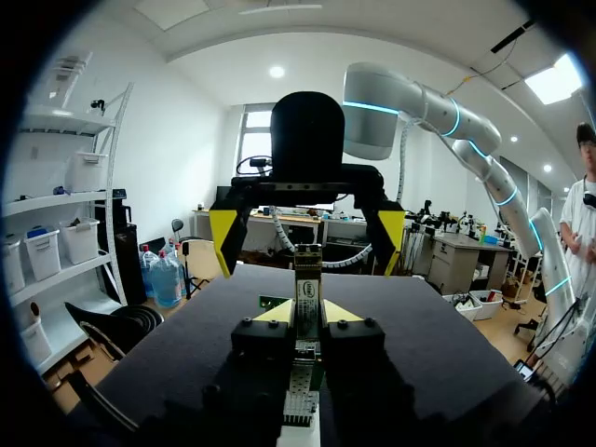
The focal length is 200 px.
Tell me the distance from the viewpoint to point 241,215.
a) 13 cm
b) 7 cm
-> a
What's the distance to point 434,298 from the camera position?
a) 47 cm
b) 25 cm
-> a
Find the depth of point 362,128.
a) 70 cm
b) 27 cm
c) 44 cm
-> b
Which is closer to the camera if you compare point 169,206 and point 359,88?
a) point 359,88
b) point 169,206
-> a
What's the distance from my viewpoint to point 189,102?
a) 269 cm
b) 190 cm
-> b
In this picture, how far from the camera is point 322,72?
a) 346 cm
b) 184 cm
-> b
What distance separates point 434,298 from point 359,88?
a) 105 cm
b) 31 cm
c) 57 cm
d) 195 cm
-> c
